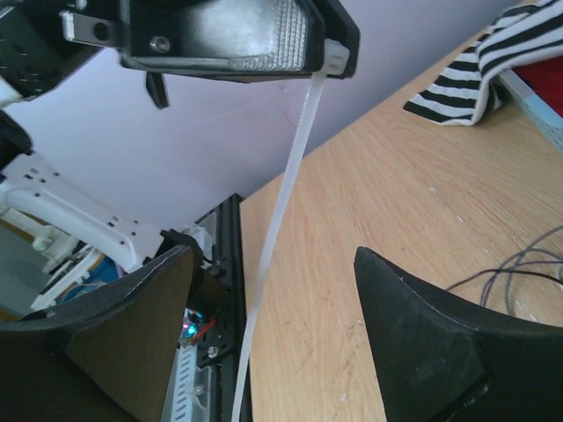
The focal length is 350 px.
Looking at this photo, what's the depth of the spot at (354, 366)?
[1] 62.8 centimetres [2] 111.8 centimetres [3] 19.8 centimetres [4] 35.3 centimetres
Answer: [4] 35.3 centimetres
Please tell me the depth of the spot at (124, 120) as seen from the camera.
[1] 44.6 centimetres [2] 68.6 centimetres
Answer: [2] 68.6 centimetres
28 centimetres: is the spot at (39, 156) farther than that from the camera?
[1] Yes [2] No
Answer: [1] Yes
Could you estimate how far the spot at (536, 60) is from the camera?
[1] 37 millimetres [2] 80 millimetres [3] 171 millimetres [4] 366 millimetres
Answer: [4] 366 millimetres
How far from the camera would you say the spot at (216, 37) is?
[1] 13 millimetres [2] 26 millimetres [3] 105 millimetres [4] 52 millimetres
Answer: [3] 105 millimetres
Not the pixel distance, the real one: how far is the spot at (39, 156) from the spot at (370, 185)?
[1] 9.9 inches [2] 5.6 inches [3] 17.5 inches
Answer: [3] 17.5 inches
